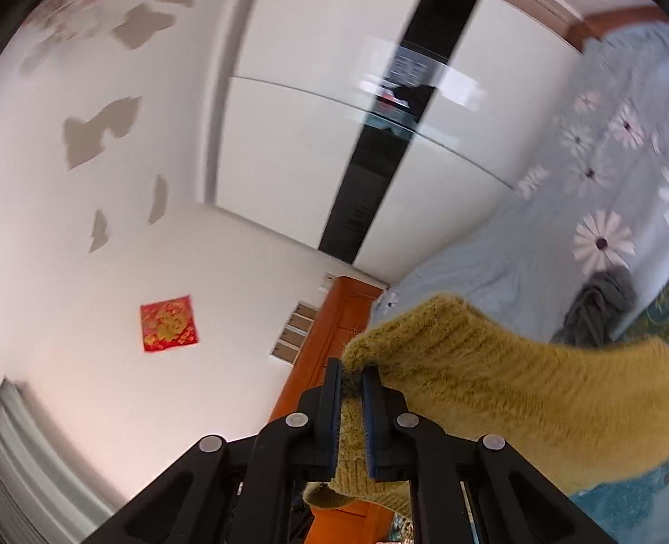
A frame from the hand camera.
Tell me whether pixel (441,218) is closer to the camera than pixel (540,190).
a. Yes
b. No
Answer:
b. No
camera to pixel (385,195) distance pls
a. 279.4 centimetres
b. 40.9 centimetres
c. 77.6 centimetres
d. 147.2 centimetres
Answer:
d. 147.2 centimetres
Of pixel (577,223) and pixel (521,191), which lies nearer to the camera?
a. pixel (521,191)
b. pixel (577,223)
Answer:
b. pixel (577,223)
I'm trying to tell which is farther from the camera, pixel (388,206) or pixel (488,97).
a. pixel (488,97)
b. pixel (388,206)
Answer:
b. pixel (388,206)
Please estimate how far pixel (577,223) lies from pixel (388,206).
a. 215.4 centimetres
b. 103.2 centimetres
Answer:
b. 103.2 centimetres
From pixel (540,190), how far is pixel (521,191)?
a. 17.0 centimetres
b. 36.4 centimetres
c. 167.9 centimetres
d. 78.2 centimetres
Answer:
a. 17.0 centimetres
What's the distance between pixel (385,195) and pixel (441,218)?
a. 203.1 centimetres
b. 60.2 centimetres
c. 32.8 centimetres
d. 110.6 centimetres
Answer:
c. 32.8 centimetres
